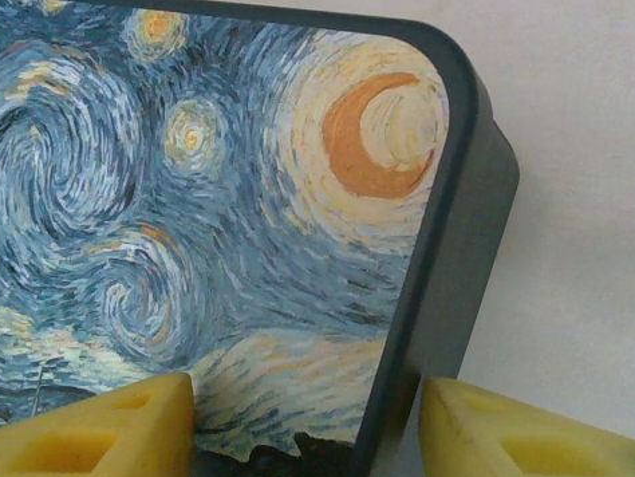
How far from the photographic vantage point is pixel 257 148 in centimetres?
9.1

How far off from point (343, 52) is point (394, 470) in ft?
0.243

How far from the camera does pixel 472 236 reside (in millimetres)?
99

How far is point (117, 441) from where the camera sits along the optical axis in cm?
7.0

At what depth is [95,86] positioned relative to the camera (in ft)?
0.356

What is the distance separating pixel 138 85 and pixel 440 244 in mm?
68

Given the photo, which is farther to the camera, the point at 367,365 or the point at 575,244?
the point at 575,244

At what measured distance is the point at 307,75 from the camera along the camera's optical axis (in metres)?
0.087

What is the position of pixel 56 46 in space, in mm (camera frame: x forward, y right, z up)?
(115, -59, 44)

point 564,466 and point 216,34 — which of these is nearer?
point 564,466

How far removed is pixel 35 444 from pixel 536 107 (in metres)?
0.135

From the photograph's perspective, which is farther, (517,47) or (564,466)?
(517,47)

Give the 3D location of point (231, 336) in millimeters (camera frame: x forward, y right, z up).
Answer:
(91, -15, -17)

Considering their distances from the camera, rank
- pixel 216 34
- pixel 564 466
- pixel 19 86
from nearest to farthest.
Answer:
pixel 564 466 → pixel 216 34 → pixel 19 86

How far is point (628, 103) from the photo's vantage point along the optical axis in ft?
0.430

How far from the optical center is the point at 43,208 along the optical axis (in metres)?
0.115

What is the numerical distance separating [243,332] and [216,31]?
55 millimetres

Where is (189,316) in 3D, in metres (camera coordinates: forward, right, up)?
(0.096, -0.023, -0.014)

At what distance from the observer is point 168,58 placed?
10.0cm

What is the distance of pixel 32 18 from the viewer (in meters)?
0.120

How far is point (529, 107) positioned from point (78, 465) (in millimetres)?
132

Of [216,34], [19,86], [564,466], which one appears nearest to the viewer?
[564,466]

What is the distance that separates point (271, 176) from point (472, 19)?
95mm
